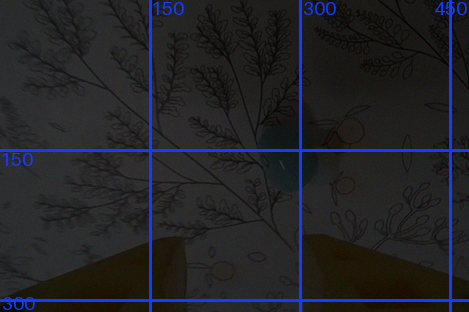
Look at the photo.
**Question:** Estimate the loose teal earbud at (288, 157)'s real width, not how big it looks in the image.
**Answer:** 16 mm

